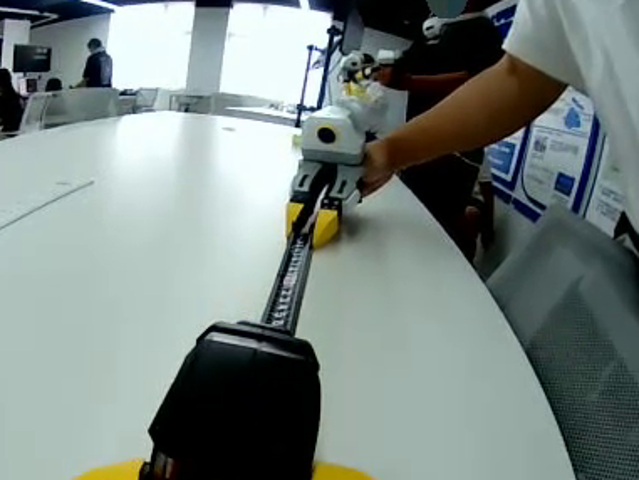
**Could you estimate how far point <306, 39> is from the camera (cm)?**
519.5 cm

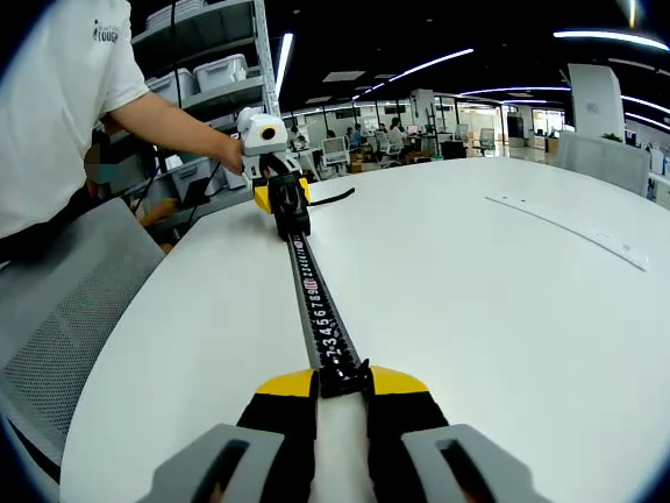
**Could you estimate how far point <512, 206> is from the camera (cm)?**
30.2 cm

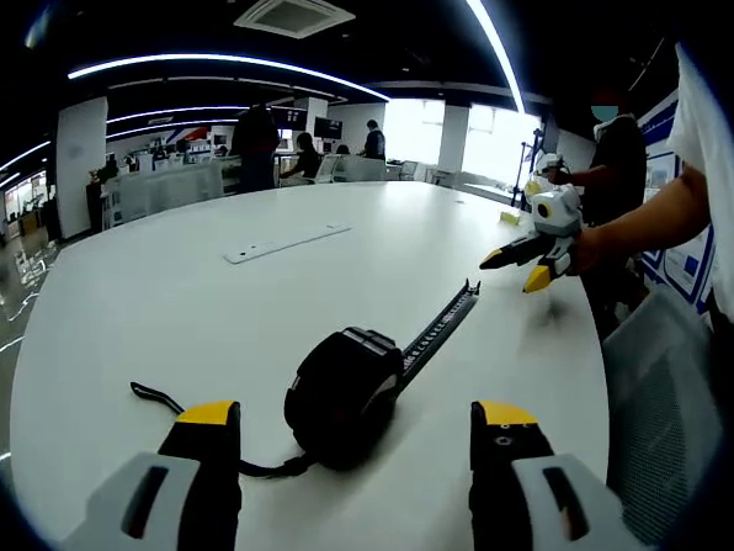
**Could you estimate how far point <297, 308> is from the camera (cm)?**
30.4 cm

